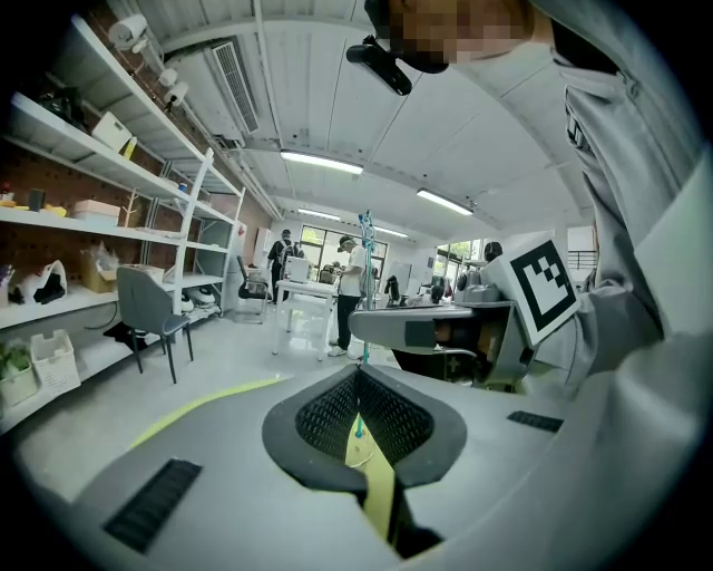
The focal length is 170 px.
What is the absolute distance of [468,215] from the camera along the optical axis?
3610 millimetres

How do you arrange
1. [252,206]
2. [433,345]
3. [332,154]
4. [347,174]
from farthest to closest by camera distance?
[252,206]
[347,174]
[332,154]
[433,345]

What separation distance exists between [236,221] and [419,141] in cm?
300.8

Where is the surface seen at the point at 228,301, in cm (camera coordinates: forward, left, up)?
(263.5, 231.6, -31.8)

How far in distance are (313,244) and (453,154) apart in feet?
14.816

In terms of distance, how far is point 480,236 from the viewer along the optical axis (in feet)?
15.339

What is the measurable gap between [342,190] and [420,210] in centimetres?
208.4

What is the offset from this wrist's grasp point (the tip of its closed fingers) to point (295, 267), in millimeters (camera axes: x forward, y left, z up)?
(1721, 690, 246)

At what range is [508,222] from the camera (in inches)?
127.74

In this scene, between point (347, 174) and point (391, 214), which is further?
point (391, 214)

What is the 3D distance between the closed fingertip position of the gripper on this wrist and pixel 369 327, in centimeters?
4.4

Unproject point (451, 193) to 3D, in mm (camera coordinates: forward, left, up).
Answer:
(2979, -1972, 1882)

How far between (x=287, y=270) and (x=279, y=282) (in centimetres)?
16.8

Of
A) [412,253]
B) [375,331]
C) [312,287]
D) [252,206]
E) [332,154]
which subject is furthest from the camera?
[412,253]

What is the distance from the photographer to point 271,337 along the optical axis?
2223 mm

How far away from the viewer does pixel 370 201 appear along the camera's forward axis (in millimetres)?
4226

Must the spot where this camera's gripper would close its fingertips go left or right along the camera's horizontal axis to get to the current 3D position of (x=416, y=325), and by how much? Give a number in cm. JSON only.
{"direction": "right", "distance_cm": 4.0}

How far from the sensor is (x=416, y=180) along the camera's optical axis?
2877mm

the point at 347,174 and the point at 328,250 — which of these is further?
the point at 328,250

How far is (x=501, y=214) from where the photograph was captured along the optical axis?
3.042 m

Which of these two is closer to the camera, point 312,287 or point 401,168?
point 312,287

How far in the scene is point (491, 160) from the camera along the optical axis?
1.722 meters

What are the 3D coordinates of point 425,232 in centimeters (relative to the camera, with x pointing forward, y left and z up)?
(518.2, -224.6, 169.7)

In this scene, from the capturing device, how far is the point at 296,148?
7.790 feet

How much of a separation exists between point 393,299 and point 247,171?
4.228m

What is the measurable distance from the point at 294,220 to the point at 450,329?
19.999 feet

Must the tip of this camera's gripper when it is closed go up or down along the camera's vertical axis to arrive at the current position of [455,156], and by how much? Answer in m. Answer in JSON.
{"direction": "up", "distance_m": 1.976}
